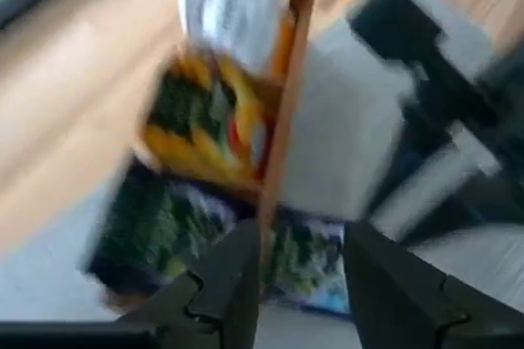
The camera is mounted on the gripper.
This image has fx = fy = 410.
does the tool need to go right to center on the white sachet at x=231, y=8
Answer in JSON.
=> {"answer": false}
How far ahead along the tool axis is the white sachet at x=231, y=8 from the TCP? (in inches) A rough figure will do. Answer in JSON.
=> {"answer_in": 8}
